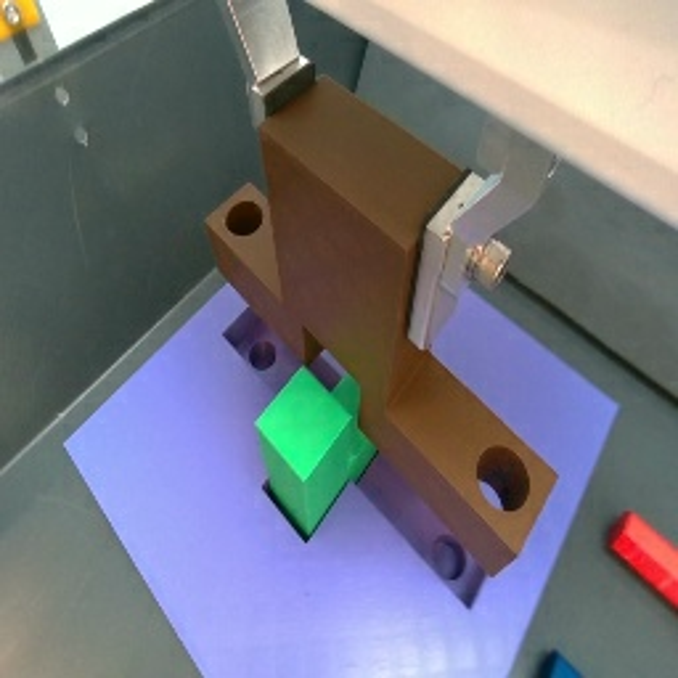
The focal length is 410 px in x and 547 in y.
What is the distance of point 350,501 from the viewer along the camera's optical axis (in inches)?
8.55

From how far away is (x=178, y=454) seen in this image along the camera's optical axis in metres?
0.23

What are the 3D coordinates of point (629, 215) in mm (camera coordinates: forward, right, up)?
(304, 221, 69)

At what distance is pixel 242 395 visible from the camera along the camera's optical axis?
24.4cm

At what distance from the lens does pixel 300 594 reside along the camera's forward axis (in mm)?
197

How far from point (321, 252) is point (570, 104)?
0.08 meters

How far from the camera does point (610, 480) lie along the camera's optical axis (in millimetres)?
279

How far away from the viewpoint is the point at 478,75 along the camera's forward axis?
7.3 centimetres

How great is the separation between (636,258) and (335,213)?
0.29 meters

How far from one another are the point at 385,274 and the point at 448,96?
300 millimetres

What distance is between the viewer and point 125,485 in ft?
0.72

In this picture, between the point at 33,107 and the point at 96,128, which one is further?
the point at 96,128

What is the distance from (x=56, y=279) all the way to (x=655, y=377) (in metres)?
0.43

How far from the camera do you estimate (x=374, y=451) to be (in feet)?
0.81

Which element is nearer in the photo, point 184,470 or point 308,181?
point 308,181

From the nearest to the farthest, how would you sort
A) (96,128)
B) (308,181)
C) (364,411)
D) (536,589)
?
(308,181)
(364,411)
(536,589)
(96,128)

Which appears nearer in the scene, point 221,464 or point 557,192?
point 221,464

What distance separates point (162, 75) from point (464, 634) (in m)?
0.31

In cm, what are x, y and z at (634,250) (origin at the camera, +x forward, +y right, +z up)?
(30.4, 22.5, 4.9)

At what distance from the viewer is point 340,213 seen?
11.6cm

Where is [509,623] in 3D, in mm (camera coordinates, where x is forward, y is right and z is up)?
(192, 84, -100)

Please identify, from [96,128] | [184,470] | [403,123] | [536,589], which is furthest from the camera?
[403,123]

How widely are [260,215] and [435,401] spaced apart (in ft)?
0.38
